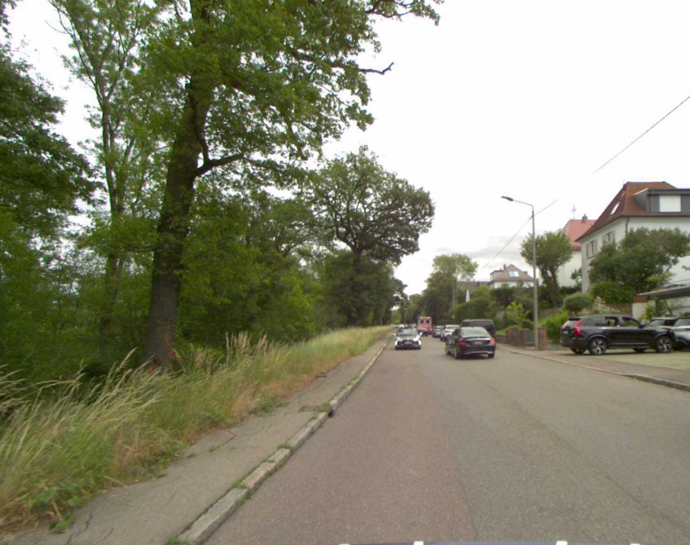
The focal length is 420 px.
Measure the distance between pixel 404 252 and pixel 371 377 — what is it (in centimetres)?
3541

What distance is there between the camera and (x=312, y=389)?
11.2m

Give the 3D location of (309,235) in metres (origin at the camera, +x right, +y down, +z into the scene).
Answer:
(-4.04, -4.70, 59.01)

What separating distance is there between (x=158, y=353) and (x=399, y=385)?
6758 millimetres

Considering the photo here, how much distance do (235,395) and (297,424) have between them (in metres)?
1.24

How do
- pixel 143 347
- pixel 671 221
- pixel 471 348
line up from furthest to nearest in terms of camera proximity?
pixel 671 221, pixel 471 348, pixel 143 347

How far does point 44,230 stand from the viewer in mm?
22730

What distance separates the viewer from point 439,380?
41.1ft

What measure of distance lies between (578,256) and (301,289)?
3223 cm

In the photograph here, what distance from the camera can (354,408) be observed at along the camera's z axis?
29.0ft

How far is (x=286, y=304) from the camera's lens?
81.7 ft

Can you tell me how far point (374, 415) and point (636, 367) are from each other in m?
9.99

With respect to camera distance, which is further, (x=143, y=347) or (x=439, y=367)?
(x=439, y=367)

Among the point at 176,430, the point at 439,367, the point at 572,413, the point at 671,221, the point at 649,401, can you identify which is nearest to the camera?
the point at 176,430

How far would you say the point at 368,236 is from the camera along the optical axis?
159ft

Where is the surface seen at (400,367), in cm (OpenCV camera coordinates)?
(231, 381, 1659)

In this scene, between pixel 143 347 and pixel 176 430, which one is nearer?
pixel 176 430

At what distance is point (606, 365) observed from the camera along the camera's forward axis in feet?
43.6

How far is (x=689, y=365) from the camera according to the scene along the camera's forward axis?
38.6ft

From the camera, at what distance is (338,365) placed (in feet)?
54.6

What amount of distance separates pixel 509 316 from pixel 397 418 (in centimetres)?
2935

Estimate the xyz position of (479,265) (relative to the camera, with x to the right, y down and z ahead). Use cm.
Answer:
(2482, -126, 7526)

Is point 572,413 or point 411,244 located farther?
point 411,244
